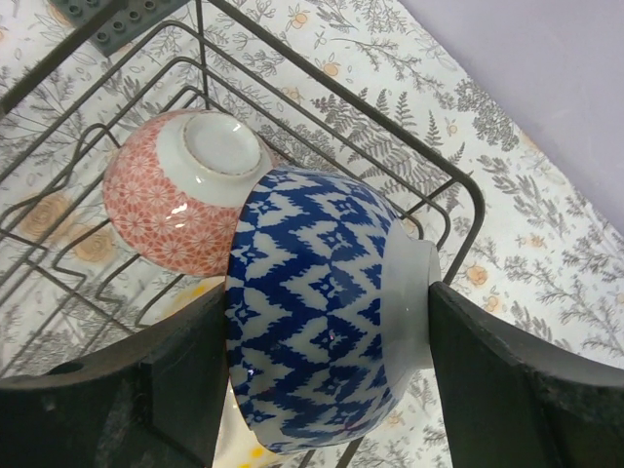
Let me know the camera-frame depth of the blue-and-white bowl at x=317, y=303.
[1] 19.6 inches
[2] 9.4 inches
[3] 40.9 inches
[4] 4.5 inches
[4]
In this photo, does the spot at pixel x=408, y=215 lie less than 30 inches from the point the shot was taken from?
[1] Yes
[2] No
[1]
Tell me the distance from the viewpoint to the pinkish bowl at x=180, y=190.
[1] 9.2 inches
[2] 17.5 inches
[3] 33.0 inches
[1]
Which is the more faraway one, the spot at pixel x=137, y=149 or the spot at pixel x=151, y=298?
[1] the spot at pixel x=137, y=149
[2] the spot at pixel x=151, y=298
[2]
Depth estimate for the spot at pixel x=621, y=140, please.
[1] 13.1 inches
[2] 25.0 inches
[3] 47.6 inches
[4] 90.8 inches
[1]
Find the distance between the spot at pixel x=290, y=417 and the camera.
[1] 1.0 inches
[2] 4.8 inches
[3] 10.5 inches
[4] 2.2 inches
[2]
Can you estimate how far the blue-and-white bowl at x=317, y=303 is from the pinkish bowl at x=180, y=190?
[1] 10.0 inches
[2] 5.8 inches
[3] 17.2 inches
[2]
